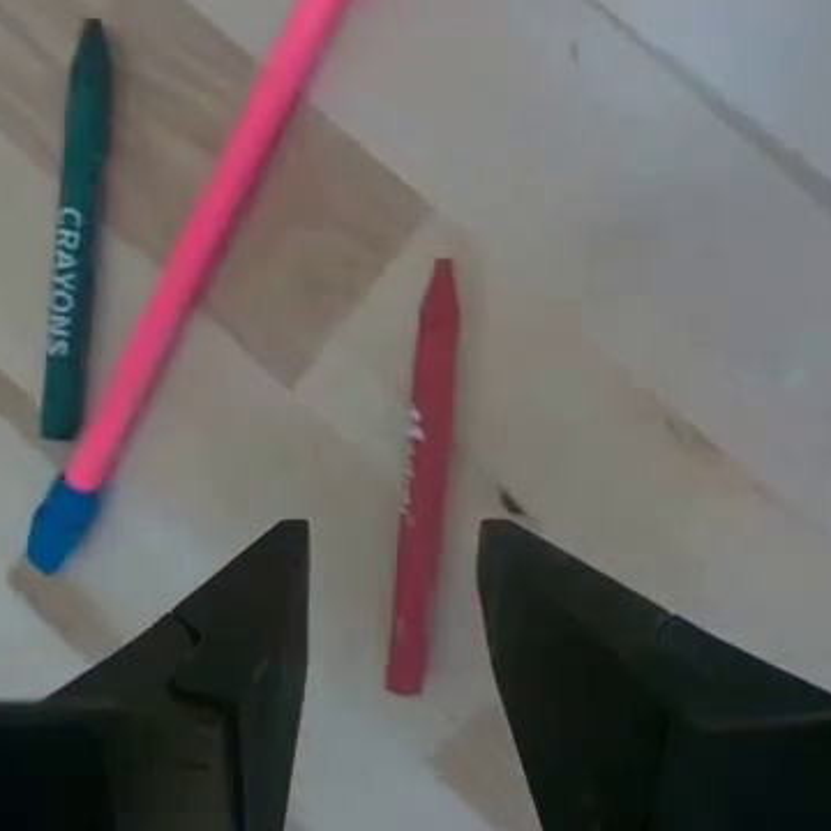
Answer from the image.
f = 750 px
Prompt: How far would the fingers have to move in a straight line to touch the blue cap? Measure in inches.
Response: The fingertips are 3.7 inches from the blue cap.

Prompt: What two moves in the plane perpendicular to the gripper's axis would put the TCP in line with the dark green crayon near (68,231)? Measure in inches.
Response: Aligning the claw with the dark green crayon near (68,231) in gripper coordinates takes 2.5 inches to the left and 1.5 inches up.

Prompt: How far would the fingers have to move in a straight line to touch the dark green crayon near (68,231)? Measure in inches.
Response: The fingertips are 3.9 inches from the dark green crayon near (68,231).

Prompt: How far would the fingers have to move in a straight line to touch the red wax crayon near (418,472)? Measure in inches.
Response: The fingertips are 1.7 inches from the red wax crayon near (418,472).

